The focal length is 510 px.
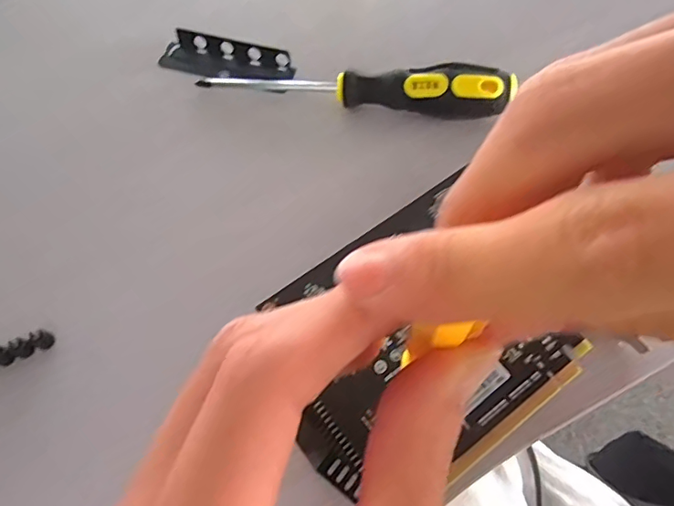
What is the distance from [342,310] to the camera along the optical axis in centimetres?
9.7

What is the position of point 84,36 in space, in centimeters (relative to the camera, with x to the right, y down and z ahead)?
(-19.2, -16.5, 38.9)

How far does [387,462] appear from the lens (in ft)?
0.34

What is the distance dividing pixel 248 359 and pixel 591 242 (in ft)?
0.20

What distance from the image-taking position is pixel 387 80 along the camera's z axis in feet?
1.02

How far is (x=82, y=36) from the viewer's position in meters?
0.39

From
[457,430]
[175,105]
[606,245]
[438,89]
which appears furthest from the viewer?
[175,105]

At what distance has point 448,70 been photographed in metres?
0.30

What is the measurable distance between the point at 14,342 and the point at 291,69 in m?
0.24

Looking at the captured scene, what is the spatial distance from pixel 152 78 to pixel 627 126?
0.34 metres

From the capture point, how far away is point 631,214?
7.2cm

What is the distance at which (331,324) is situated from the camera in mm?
96

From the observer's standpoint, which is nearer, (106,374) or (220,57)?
(106,374)

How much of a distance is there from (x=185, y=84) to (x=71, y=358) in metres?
0.19

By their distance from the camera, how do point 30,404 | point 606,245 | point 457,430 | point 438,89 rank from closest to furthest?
point 606,245 < point 457,430 < point 30,404 < point 438,89

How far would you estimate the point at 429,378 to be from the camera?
10.7cm

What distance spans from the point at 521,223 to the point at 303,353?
44mm

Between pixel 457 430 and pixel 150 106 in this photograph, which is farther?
pixel 150 106

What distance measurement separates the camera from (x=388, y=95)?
316 mm

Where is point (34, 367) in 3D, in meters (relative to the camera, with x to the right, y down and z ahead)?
(-0.156, 0.059, 0.264)

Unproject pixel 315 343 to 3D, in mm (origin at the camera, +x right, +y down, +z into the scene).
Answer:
(-4, 17, 95)

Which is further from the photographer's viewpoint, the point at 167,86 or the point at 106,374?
the point at 167,86
